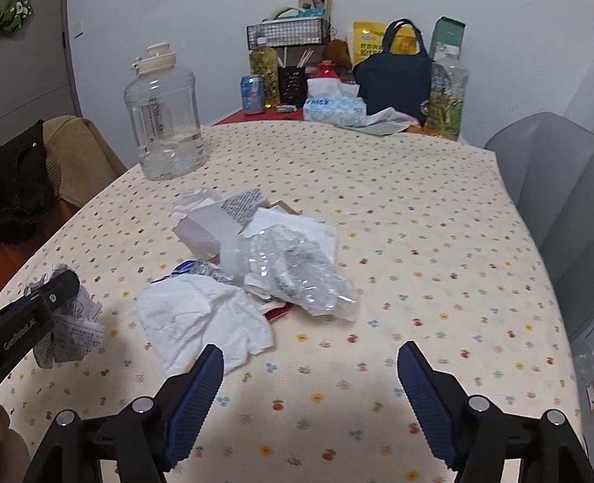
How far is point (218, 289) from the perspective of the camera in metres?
0.193

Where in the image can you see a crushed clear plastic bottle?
(300, 270)

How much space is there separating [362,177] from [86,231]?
41.1 cm

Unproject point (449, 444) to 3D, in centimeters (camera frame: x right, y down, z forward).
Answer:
(4.0, 5.2, 5.5)

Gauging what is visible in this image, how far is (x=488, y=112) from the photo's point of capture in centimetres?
84.5

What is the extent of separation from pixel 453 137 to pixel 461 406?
683 millimetres

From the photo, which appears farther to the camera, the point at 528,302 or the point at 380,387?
the point at 528,302

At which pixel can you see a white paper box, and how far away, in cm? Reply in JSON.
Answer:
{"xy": [209, 223], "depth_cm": 24.4}

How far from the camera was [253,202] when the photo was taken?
27.0 cm

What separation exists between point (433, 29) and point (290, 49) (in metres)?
0.497

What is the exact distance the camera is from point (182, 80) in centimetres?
38.3

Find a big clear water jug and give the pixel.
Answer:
(165,117)

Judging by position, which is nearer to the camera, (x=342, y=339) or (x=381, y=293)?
(x=342, y=339)

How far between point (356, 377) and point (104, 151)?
704 mm

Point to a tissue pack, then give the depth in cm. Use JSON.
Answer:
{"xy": [334, 108], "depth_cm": 60.2}

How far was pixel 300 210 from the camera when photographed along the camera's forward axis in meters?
0.343

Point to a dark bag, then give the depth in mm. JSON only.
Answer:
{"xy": [396, 69], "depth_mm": 608}

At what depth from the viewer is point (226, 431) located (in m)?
0.151

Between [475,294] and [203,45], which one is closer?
[475,294]

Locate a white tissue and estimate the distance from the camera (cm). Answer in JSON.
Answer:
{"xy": [199, 317], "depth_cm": 18.3}

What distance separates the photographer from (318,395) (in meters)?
0.171

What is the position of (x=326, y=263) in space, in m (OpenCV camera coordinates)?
(0.024, 0.018, 0.235)

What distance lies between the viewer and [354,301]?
20.9 cm
